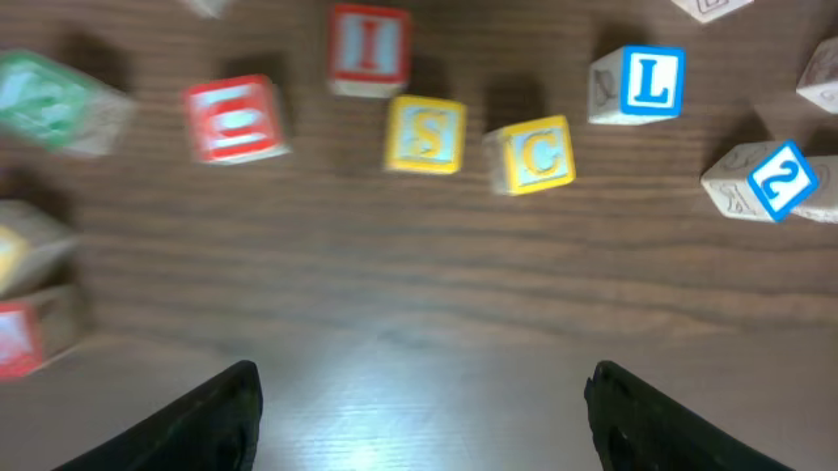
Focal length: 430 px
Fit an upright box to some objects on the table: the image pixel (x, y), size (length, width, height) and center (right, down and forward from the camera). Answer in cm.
- wooden letter block: [369, 46]; [3.4, 3.2, 3.0]; [-2.2, -7.8, 18.8] cm
- wooden letter block: [529, 157]; [3.3, 3.0, 3.1]; [5.0, -3.7, 20.1] cm
- wooden letter block: [630, 85]; [3.3, 3.3, 3.0]; [10.2, -6.9, 20.3] cm
- wooden letter block: [758, 181]; [3.4, 3.4, 3.0]; [17.1, -2.8, 21.6] cm

